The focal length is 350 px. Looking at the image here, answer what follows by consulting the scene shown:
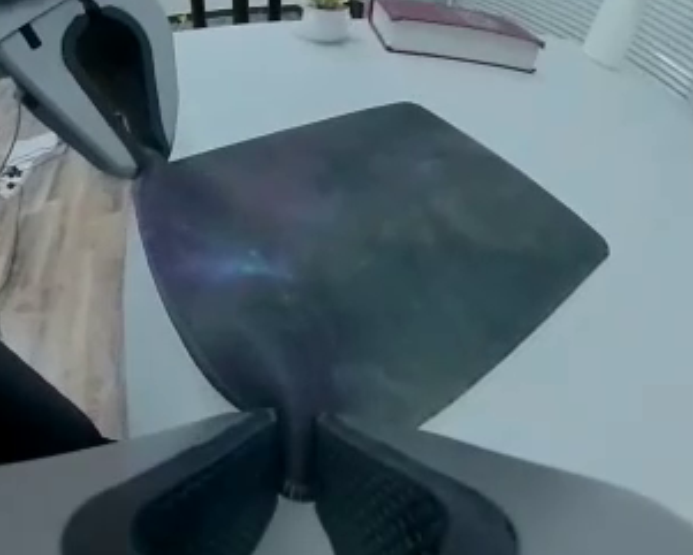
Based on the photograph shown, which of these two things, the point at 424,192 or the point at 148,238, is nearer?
the point at 148,238

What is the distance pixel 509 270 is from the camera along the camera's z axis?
0.621ft

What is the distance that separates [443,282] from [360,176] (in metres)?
0.090

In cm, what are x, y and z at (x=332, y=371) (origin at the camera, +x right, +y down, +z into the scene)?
(-0.6, 4.0, 14.7)

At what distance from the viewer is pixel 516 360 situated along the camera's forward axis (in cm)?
15.8

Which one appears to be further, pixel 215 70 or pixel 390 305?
pixel 215 70

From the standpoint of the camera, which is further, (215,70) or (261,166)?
(215,70)

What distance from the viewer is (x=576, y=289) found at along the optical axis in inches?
7.43

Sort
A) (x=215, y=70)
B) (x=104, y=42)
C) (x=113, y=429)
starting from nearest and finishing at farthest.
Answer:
1. (x=104, y=42)
2. (x=215, y=70)
3. (x=113, y=429)

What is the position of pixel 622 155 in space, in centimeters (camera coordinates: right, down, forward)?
(29.7, -12.1, 30.9)

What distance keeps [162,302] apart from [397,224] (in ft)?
0.436

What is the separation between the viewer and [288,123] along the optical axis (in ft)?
0.833

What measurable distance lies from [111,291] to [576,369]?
3.755 ft

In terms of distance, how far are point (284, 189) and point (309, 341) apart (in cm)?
10.0

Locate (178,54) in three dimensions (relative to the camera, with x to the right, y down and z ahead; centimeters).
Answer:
(-19.8, -26.8, 33.6)

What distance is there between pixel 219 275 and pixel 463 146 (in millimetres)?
215

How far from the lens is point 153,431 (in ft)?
0.388

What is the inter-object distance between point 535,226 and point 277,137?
0.623 ft

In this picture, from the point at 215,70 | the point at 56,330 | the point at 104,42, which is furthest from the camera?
the point at 56,330

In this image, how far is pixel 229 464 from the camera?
0.080 metres

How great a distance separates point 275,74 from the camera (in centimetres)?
31.1

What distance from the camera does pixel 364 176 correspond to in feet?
0.725

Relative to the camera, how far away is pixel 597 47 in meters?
0.553
